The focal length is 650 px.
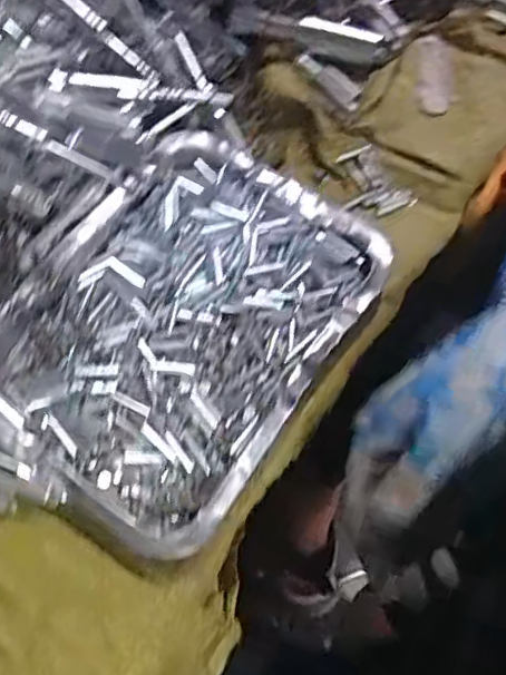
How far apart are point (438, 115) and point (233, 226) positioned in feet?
0.676

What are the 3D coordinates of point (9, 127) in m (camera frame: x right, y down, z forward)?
(-0.161, -0.139, 0.409)

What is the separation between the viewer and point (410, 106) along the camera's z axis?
535 mm

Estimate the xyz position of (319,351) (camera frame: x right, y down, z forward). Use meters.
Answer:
(0.037, 0.008, 0.399)

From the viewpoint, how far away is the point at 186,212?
0.451m

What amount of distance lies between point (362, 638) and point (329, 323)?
254 millimetres

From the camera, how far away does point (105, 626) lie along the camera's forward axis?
0.343 m

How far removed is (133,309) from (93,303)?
0.086ft

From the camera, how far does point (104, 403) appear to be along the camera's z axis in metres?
0.386

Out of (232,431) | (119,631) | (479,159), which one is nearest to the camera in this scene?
(119,631)

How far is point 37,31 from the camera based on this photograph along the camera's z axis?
488 millimetres

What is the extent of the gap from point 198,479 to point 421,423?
126mm

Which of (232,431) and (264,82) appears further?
(264,82)

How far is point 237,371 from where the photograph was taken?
1.347 ft

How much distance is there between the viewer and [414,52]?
55.3cm

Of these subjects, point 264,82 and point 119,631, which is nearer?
point 119,631

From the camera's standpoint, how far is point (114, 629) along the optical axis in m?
0.343

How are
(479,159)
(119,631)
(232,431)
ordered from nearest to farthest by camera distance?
(119,631) < (232,431) < (479,159)

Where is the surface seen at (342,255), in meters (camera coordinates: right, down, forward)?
(0.057, -0.055, 0.444)

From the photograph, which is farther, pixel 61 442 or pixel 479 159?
pixel 479 159

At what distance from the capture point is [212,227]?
1.462 ft

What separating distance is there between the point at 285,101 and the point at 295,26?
0.086 metres

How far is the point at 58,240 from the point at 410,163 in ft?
0.873
